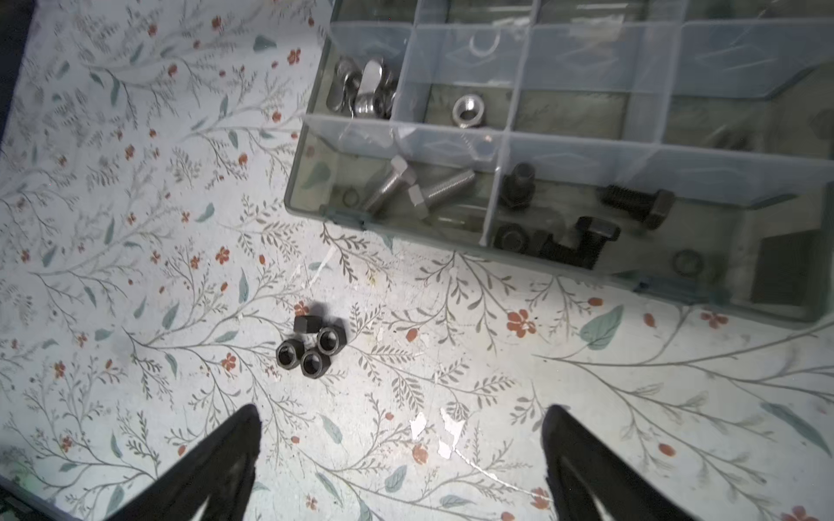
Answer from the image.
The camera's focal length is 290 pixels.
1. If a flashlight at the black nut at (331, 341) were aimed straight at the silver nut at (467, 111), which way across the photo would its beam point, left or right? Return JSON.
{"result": "right"}
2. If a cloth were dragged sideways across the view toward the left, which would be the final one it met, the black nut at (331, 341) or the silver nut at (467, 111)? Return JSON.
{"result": "the black nut"}
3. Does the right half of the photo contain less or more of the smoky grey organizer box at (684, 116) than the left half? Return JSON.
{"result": "more"}
